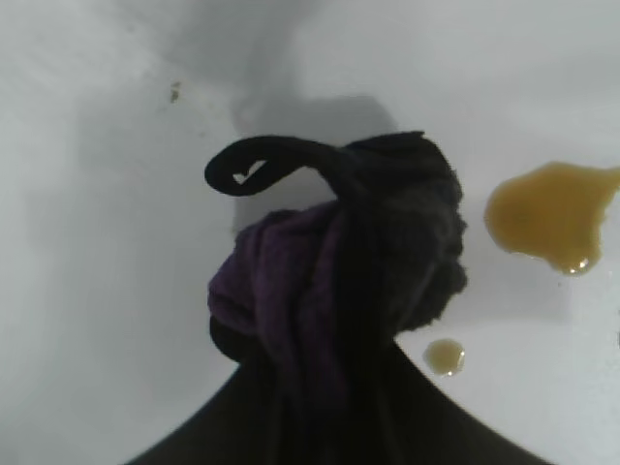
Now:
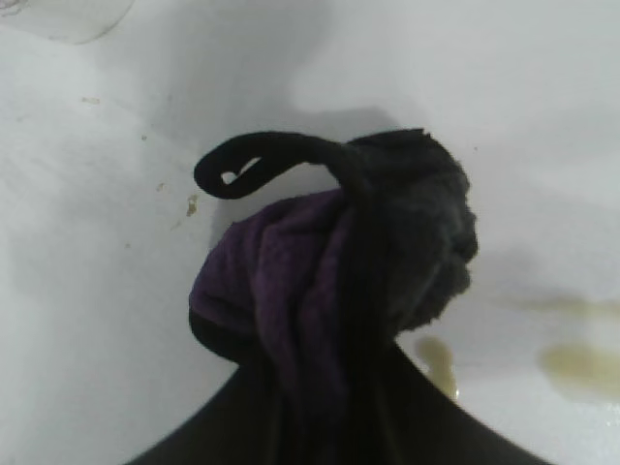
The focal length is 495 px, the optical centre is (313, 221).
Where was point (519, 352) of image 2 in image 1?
[467, 216]
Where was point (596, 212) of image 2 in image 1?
[543, 85]
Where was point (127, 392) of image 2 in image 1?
[118, 264]
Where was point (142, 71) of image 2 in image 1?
out of view
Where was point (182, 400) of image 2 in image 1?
[168, 269]
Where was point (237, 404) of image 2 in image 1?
on the gripper
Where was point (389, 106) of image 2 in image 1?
out of view
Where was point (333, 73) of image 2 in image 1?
out of view
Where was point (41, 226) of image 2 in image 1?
[33, 114]
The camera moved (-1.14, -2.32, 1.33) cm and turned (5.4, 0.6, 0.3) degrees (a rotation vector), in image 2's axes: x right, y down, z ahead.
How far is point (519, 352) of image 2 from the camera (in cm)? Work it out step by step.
Same point in image 1: (467, 216)
Lens distortion: small
Without the rotation = (467, 216) rotated by (-5.4, -0.6, -0.3) degrees = (462, 262)
Shift in y = 262 - 352 = -90 px
Pixels from centre = 262 - 221 = 41 px
Depth = (focal length * move down - pixels from centre * move ahead) / shift = (495 * (-2.32) - 41 * 1.33) / (-90) = (-1148.4 - 54.53) / (-90) = -1202.93 / (-90) = 13.4 cm
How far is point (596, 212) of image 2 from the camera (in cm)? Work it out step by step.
Same point in image 1: (543, 85)
Lens distortion: small
Without the rotation = (543, 85) rotated by (-5.4, -0.6, -0.3) degrees = (531, 133)
Shift in y = 133 - 212 = -79 px
Pixels from centre = 133 - 221 = -88 px
Depth = (focal length * move down - pixels from centre * move ahead) / shift = (495 * (-2.32) - (-88) * 1.33) / (-79) = (-1148.4 - (-117.04)) / (-79) = -1031.36 / (-79) = 13.1 cm
